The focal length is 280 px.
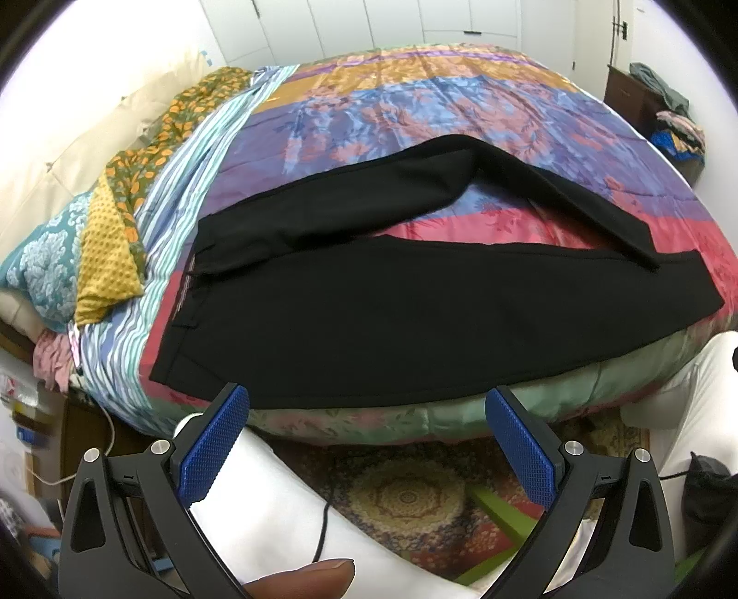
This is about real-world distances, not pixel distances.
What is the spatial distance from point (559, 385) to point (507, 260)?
6.45 inches

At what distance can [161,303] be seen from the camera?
40.9 cm

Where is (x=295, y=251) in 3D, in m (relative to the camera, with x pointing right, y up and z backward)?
(-0.098, 0.074, -0.391)

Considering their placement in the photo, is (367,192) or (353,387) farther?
(367,192)

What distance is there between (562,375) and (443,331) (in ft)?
0.470

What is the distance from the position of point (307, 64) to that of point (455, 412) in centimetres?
167.9

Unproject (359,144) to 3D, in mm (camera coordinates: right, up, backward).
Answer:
(-12, 333, -526)

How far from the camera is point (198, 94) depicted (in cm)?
79.4

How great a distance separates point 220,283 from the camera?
39.4 cm

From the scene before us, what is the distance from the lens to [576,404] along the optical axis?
0.251 meters

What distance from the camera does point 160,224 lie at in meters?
0.536

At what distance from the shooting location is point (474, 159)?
0.383 meters

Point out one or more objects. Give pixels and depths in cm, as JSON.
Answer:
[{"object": "patterned rug", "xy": [406, 497], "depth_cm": 57.8}]

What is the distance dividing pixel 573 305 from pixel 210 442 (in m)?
0.351

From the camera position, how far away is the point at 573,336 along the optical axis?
0.248 metres

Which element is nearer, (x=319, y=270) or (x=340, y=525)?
(x=340, y=525)

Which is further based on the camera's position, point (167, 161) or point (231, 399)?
point (167, 161)

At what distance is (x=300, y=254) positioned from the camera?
0.386 m
